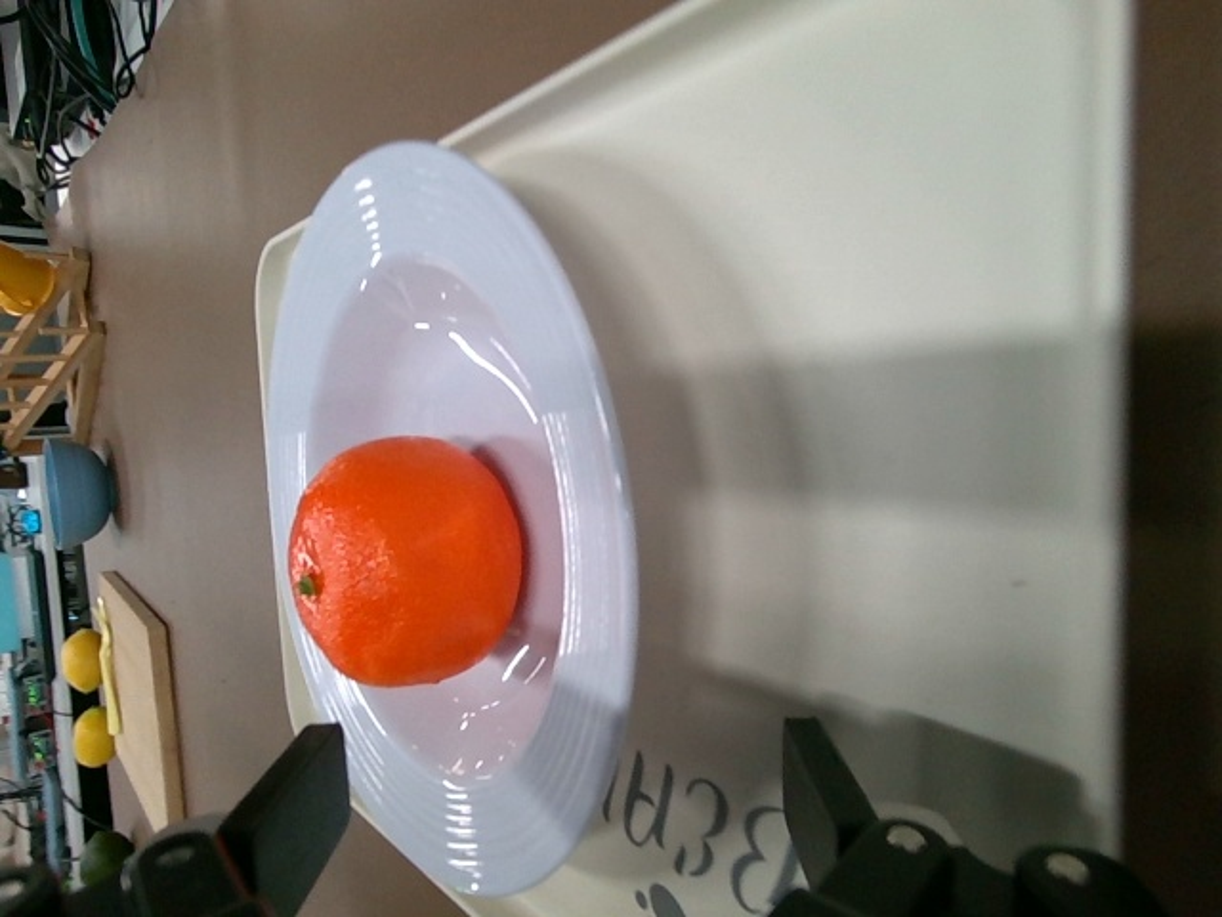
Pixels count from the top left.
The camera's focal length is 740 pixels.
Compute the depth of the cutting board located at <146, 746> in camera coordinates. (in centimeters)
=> 77.2 cm
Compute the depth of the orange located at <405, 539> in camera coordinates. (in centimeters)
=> 19.9 cm
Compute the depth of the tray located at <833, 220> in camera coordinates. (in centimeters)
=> 14.7 cm
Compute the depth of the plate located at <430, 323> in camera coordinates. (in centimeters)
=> 25.2 cm
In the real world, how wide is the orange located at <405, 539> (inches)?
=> 2.7 in
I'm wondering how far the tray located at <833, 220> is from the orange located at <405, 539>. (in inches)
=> 5.2 in
